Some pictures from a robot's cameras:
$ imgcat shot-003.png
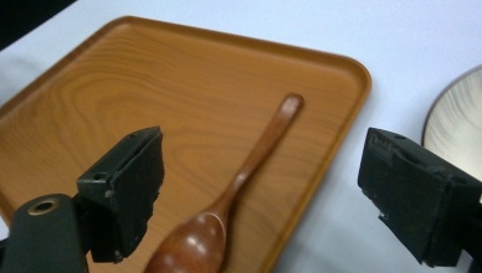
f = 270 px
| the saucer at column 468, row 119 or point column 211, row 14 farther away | Point column 211, row 14 |
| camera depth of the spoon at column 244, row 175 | 0.200m |
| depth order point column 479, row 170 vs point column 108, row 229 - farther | Point column 479, row 170 |
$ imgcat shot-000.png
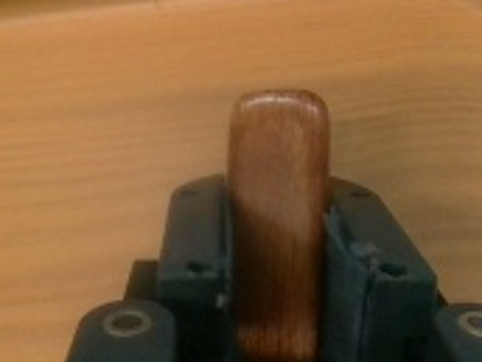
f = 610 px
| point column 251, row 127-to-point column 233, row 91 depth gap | 0.052m |
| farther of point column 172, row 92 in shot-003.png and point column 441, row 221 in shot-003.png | Point column 172, row 92 in shot-003.png |
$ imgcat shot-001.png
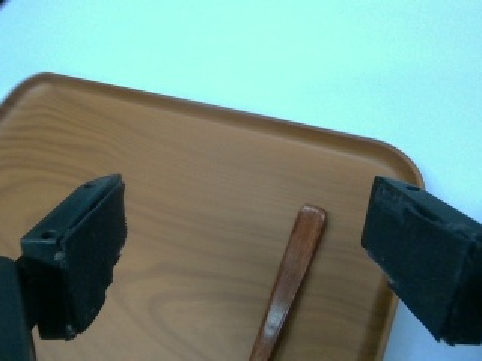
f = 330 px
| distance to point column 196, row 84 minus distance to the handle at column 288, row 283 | 0.102m |
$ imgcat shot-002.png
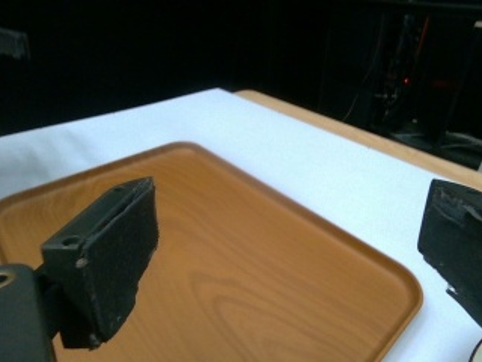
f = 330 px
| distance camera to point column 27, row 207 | 0.380m |
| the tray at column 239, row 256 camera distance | 0.314m |
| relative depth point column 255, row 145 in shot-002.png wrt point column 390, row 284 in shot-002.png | 0.240m |
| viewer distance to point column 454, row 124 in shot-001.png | 0.217m |
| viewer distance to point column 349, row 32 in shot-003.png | 0.272m |
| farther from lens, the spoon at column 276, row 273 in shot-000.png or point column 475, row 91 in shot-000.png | Point column 475, row 91 in shot-000.png |
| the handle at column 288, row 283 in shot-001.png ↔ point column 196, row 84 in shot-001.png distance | 0.186m |
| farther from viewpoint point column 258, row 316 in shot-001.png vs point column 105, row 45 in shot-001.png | Point column 105, row 45 in shot-001.png |
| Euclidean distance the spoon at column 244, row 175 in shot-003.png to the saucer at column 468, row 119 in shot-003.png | 0.149m |
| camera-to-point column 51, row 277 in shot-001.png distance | 0.063m |
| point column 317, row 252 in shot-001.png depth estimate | 0.191m |
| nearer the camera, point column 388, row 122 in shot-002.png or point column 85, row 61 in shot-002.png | Point column 85, row 61 in shot-002.png |
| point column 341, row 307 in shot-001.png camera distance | 0.174m |
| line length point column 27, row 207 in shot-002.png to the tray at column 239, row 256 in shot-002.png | 0.252m |
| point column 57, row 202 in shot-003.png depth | 0.063m |
